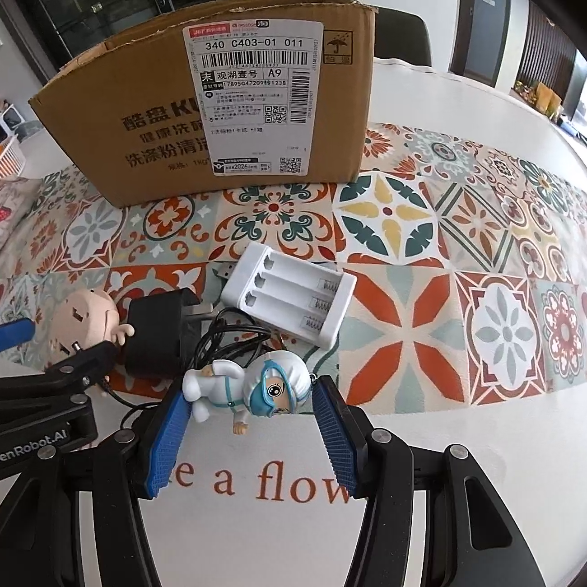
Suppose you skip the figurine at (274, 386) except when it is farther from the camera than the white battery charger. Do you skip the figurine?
Yes

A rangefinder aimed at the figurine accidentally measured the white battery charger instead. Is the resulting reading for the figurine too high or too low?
Too high

